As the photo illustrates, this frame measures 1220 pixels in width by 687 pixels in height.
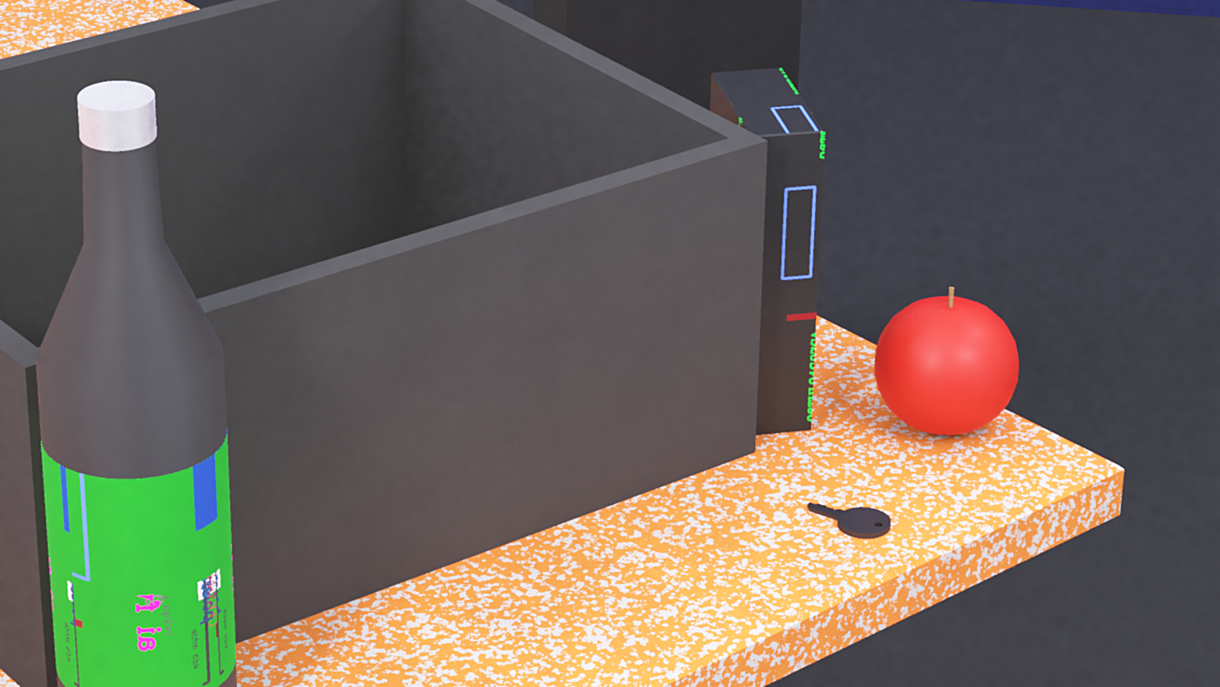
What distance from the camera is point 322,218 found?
6.173 ft

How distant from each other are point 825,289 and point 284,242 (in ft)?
5.84

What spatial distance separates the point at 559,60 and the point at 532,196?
87 millimetres

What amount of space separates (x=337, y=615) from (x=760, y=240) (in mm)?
278

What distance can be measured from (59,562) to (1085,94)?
2.79 m

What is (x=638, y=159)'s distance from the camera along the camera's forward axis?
5.659ft

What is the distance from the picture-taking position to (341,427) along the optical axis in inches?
61.37

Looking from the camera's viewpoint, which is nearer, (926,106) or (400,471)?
(400,471)

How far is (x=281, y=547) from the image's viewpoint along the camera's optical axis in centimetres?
156.4

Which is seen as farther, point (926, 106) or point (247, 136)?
point (926, 106)

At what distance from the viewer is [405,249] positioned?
60.81 inches

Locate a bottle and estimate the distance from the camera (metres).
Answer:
(134,433), 1.388 metres

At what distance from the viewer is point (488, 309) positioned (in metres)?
1.59

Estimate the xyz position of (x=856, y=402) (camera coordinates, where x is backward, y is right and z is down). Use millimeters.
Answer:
(-1784, 126, 30)

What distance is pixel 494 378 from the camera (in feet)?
5.27

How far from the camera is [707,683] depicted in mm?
1567

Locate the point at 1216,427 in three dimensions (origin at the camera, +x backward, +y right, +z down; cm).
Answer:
(-335.2, 58.5, 8.1)

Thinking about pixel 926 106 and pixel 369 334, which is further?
pixel 926 106
